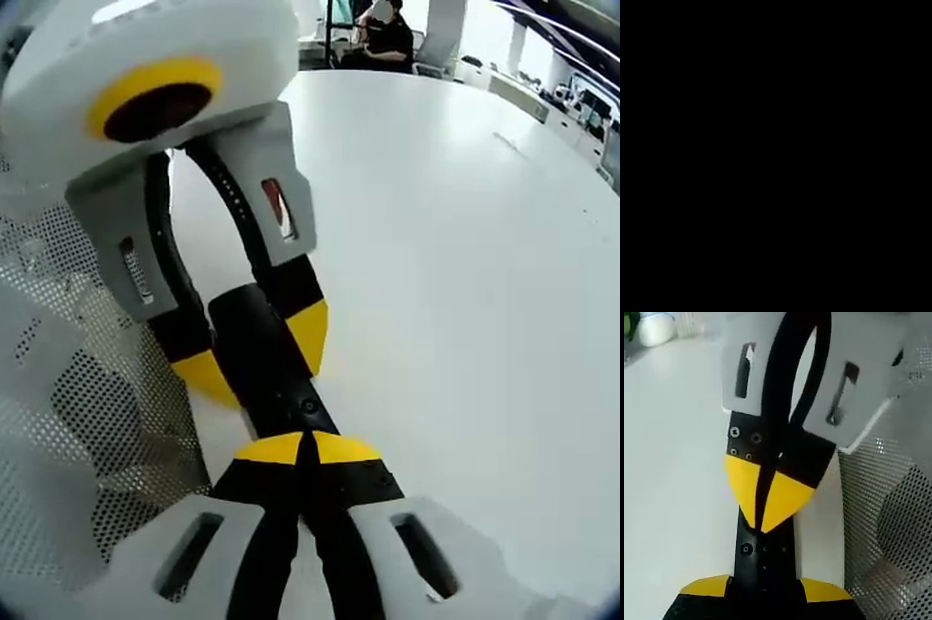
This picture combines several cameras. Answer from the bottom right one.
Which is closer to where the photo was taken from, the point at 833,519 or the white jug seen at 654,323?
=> The point at 833,519
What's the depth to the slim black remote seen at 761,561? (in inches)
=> 4.4 in
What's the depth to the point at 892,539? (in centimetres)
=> 14.9 cm
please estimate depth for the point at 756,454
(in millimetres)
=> 101 mm
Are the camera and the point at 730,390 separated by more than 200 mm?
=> No
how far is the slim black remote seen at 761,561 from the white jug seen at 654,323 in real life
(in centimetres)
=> 60.4 cm
